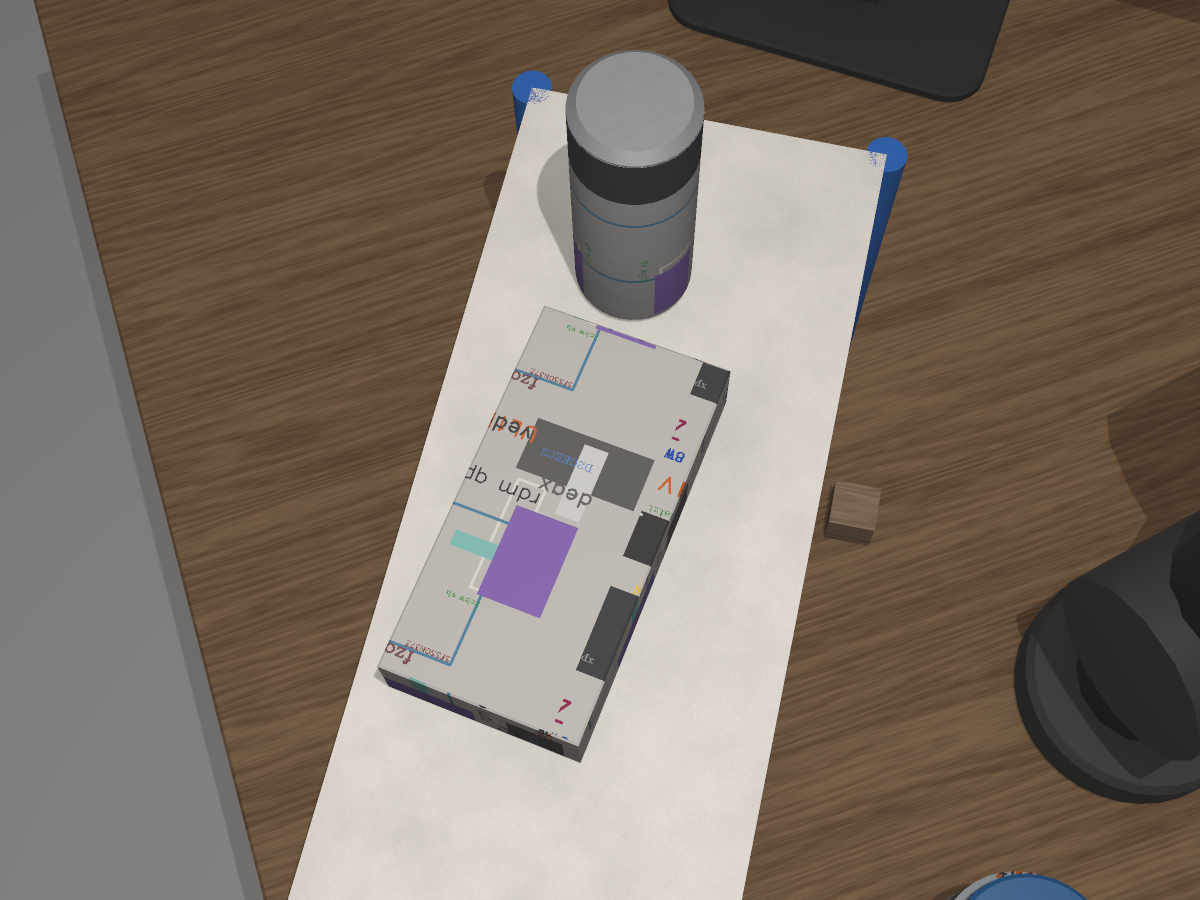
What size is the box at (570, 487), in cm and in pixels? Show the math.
Real size ≈ 17.4 cm
Endpoints: (476, 720), (631, 336)
Size in pixels = √((631 − 476)² + (720 − 336)²) = 414 px
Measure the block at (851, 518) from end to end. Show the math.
Real size ≈ 3.4 cm
Endpoints: (847, 541), (858, 484)
Size in pixels = √((858 − 847)² + (541 − 484)²) = 58 px
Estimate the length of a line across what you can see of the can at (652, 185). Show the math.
Real size ≈ 5.1 cm
Endpoints: (570, 185), (698, 185)
Size in pixels = 698 − 570 = 128 px
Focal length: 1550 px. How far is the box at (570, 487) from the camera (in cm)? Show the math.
Depth = focal length × real size / size in pixels = 1550 × 17.4 / 414 = 65.1 cm
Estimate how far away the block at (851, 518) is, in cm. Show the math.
Depth = focal length × real size / size in pixels = 1550 × 3.4 / 58 = 90.9 cm
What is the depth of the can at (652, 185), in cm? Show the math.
Depth = focal length × real size / size in pixels = 1550 × 5.1 / 128 = 61.8 cm
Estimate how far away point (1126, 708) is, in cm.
75.3
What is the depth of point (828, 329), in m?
0.700
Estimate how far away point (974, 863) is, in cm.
84.2
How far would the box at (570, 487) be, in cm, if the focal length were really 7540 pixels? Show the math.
Depth = focal length × real size / size in pixels = 7540 × 17.4 / 414 = 316.9 cm
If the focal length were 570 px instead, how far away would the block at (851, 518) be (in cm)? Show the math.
Depth = focal length × real size / size in pixels = 570 × 3.4 / 58 = 33.4 cm
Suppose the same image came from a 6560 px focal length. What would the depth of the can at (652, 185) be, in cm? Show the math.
Depth = focal length × real size / size in pixels = 6560 × 5.1 / 128 = 261.4 cm
